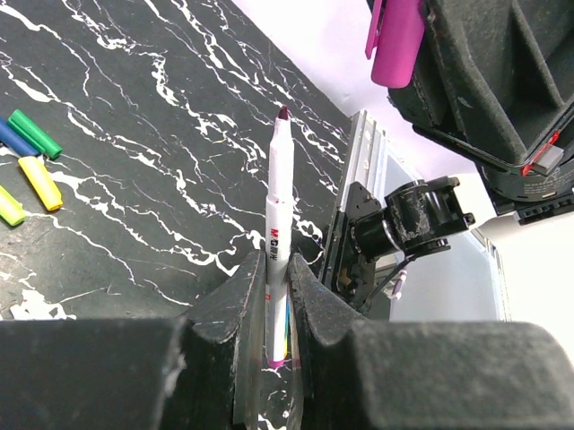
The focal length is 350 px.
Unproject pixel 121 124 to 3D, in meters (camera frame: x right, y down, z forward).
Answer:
(-0.150, -0.088, 0.329)

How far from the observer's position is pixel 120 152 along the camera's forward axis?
317mm

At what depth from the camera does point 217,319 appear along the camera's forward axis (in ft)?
0.264

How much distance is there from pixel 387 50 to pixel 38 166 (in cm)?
26.7

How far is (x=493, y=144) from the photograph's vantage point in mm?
124

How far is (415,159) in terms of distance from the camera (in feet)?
2.377

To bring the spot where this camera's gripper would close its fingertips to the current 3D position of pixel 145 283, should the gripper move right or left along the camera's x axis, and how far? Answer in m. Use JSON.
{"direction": "left", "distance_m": 0.110}

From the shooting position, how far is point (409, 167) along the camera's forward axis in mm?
722

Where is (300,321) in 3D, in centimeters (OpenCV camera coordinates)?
(0.5, 2.4, 8.2)

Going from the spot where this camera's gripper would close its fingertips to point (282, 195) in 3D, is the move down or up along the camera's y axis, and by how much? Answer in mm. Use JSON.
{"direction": "up", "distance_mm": 27}

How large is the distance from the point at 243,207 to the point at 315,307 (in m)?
0.309

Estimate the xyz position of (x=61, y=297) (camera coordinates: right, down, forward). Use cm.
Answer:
(-15.6, 5.7, 24.7)

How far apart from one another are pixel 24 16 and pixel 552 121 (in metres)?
0.394

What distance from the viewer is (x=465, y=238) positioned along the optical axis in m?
0.805

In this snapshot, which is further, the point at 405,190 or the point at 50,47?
the point at 405,190

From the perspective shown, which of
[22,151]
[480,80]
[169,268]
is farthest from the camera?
[169,268]

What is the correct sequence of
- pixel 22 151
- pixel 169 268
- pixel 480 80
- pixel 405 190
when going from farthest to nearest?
pixel 405 190 → pixel 169 268 → pixel 22 151 → pixel 480 80

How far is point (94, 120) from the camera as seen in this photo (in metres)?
0.312

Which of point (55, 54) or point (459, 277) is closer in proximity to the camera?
point (55, 54)

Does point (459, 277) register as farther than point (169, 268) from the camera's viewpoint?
Yes

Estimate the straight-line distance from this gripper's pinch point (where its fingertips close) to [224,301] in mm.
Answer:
58

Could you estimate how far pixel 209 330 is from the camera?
7.2 cm

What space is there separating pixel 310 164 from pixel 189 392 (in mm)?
470

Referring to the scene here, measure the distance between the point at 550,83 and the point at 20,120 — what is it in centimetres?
32.1

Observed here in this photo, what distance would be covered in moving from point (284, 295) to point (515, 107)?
11.3 cm

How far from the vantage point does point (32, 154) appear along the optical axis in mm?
261

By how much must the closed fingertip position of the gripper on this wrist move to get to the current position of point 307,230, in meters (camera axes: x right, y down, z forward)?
(0.035, -0.002, 0.297)
